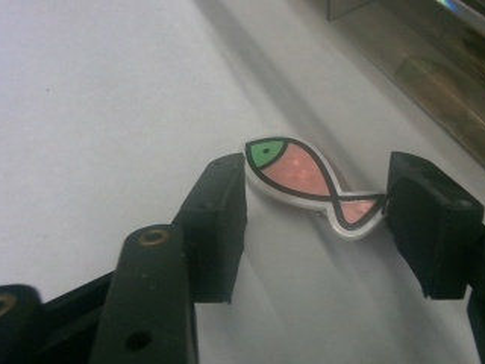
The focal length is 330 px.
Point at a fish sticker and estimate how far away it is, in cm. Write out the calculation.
Position in the image: (290, 170)
Edges: (300, 205), (325, 161)
Apparent size = √((325 - 300)² + (205 - 161)²) = 51 px
Physical size ≈ 1.6 cm
Depth = focal length · physical size / apparent size = 330 · 1.6 / 51 = 10.4 cm
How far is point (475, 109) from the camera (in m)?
0.127
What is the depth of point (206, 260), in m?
0.070
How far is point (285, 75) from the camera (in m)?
0.140
